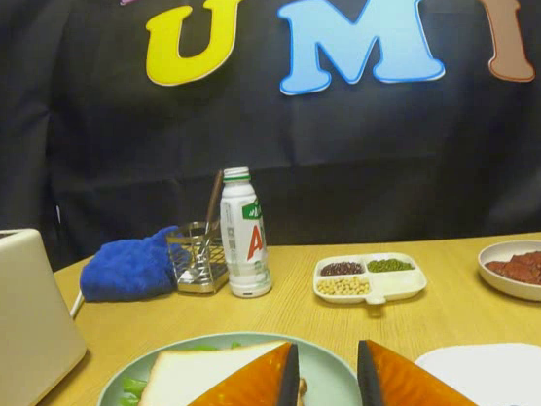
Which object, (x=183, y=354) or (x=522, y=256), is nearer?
(x=183, y=354)

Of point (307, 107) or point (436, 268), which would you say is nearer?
point (436, 268)

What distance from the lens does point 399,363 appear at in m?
0.104

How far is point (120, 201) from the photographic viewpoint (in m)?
0.859

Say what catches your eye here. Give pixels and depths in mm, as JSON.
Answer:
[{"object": "white bottle", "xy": [243, 237], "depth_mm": 439}, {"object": "small metal rack", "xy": [197, 261], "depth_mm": 486}, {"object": "white tray", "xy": [513, 383], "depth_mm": 164}, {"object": "blue mitt", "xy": [128, 268], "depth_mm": 473}, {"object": "pale green plate", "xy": [333, 402], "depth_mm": 189}]

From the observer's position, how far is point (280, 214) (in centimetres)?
70.9

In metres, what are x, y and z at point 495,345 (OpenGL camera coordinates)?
(0.213, -0.159, -0.222)

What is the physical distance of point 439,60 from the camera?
548 millimetres

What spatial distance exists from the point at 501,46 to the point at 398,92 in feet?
1.012

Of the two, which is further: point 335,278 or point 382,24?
point 382,24

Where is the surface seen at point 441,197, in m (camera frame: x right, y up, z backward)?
(0.358, 0.018, -0.606)

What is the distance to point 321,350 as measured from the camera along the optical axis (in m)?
0.239

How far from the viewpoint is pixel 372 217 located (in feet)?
2.135

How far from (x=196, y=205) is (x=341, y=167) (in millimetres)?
366

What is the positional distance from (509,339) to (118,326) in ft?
1.584

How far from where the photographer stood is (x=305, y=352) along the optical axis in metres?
0.250

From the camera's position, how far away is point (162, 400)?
163mm

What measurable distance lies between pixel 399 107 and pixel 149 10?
85.1cm
